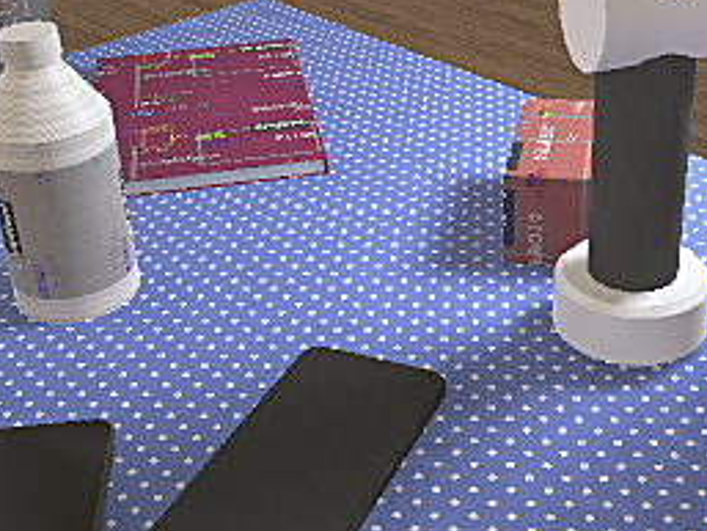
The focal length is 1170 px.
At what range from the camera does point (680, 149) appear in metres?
0.529

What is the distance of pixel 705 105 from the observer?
278.4cm

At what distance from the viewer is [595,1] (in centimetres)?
48.8

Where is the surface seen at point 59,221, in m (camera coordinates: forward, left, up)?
(0.604, 0.150, 0.023)

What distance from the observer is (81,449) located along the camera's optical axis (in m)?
0.531

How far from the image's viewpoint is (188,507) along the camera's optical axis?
49.5cm

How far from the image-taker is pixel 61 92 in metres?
0.588

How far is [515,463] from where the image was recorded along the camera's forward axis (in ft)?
1.696

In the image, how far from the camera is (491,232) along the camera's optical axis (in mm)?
691

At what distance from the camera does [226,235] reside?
2.321 ft
